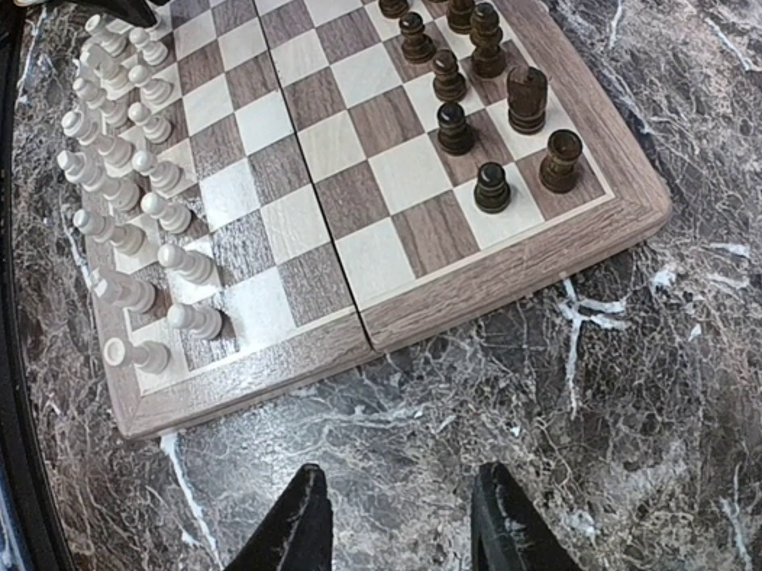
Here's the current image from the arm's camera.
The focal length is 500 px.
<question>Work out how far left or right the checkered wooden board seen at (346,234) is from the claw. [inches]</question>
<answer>It's 0.9 in left.</answer>
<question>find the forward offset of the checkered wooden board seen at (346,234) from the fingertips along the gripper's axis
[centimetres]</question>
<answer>About 13.5 cm.</answer>
